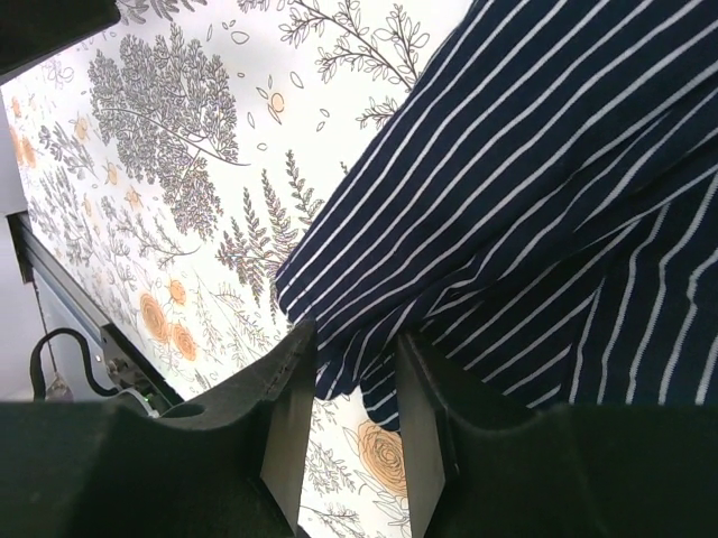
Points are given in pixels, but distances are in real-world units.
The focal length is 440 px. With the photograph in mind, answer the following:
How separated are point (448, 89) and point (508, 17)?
0.02m

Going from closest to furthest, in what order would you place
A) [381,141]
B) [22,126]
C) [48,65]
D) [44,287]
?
[381,141]
[48,65]
[22,126]
[44,287]

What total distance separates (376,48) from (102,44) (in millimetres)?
200

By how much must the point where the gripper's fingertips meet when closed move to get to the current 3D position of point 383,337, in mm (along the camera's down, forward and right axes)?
(2, -5, 9)

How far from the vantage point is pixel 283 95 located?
0.17m

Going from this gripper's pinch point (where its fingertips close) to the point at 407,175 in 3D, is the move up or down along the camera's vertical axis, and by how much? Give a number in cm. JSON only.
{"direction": "up", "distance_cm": 4.8}

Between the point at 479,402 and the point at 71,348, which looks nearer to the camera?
the point at 479,402

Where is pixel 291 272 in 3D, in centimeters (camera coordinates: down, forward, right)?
(0.0, 17.3, -2.7)

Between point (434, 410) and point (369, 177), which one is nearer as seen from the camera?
point (434, 410)

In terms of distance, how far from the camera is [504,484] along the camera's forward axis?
4.4cm

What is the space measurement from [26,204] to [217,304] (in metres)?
0.39

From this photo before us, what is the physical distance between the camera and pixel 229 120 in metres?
0.20

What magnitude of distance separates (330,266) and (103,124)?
0.726ft

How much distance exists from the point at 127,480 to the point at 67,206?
1.378ft

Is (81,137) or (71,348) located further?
(71,348)

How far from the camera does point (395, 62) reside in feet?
0.45

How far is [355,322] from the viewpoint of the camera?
150mm

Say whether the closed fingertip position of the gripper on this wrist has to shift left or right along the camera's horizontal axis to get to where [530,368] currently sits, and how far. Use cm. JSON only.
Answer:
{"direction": "right", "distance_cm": 4.8}

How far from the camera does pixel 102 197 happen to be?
319mm

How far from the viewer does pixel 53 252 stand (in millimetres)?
448

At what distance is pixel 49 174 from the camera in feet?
1.25

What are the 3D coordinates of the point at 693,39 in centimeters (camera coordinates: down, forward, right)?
(-4.6, 8.5, 6.5)

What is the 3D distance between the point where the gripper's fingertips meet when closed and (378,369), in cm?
1.6

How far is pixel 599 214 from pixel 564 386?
4.6 cm

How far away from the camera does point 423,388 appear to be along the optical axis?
90 mm

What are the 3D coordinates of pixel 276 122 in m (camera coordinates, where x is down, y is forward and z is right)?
(-0.062, 0.179, -0.034)

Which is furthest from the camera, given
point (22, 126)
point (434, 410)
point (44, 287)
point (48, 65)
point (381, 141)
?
point (44, 287)
